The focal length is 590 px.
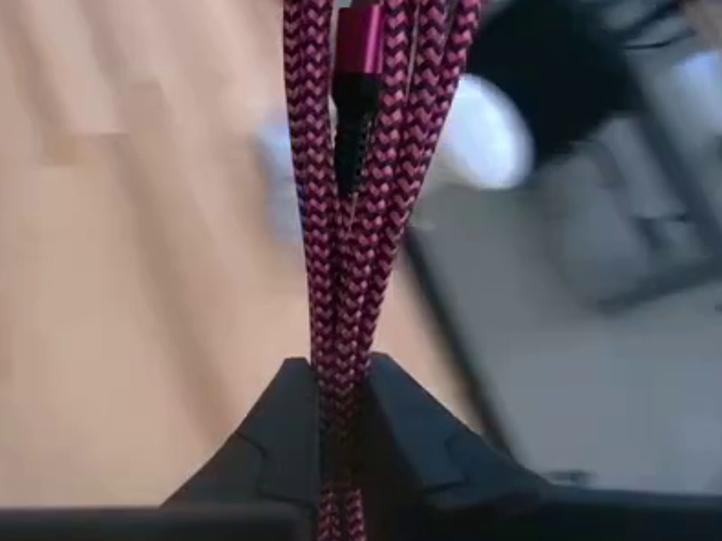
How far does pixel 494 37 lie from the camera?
2443mm

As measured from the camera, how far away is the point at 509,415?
0.625m

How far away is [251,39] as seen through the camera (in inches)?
22.60

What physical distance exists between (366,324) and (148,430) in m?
0.310

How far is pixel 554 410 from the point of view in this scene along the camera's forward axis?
2.166 meters

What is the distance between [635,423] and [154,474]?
8.114ft

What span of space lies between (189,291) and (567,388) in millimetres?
2081

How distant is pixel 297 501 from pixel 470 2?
7.4 centimetres

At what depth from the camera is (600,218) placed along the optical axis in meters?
2.999

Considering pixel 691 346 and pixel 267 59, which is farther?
pixel 691 346

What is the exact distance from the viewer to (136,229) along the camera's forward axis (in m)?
0.408

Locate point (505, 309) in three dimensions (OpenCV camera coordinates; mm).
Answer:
(500, 141, 2203)

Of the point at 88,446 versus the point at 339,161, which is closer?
the point at 339,161

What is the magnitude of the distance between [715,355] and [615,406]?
1118 millimetres

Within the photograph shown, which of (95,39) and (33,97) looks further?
(95,39)

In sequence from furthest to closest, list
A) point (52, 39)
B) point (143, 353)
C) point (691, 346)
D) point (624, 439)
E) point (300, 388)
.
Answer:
point (691, 346)
point (624, 439)
point (52, 39)
point (143, 353)
point (300, 388)

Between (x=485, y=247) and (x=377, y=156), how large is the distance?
2.234m

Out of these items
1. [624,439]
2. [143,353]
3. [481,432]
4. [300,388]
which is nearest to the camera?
[300,388]

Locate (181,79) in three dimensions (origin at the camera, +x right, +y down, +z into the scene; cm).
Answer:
(-15.4, -16.4, 49.3)

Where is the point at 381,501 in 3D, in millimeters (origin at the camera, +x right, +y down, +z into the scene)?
(2, 29, 76)

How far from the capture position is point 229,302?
0.437 metres

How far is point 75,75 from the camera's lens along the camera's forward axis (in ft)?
1.391

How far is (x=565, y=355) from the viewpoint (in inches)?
92.07
